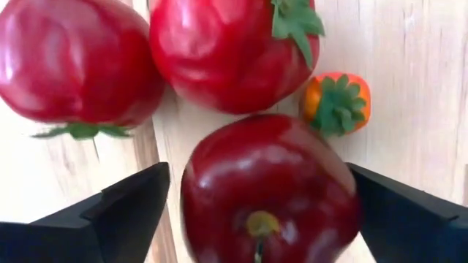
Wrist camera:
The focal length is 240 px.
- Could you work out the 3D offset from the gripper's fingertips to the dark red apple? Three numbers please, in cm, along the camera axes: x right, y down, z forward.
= (0.0, -0.1, -3.6)
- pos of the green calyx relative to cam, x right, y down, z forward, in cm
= (4.8, -1.5, 11.1)
